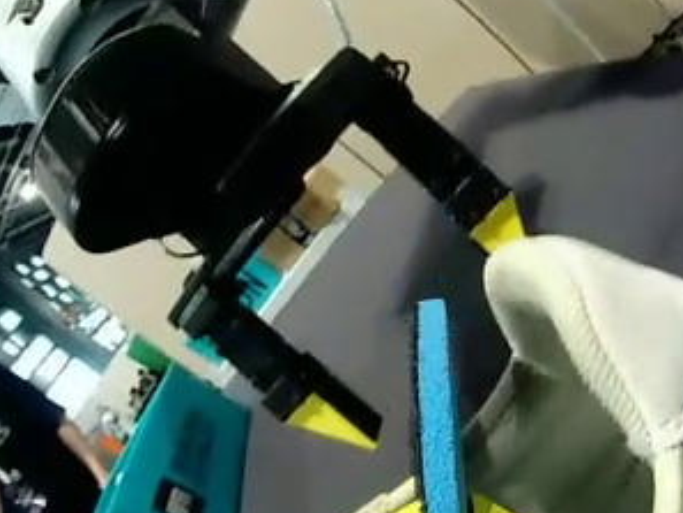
nearest pick (pixel x=371, y=458, pixel x=465, y=83) = pixel x=371, y=458
nearest pick (pixel x=585, y=146, pixel x=516, y=180) = pixel x=585, y=146
nearest pick (pixel x=493, y=247, pixel x=654, y=178) = pixel x=493, y=247
pixel x=325, y=360 camera range (centimeters) = 55.2
Euclidean distance pixel x=493, y=247 to pixel x=325, y=360 (centimeters) = 41.6
3D dist pixel x=371, y=458 to pixel x=465, y=83 (centimeters) = 194.2
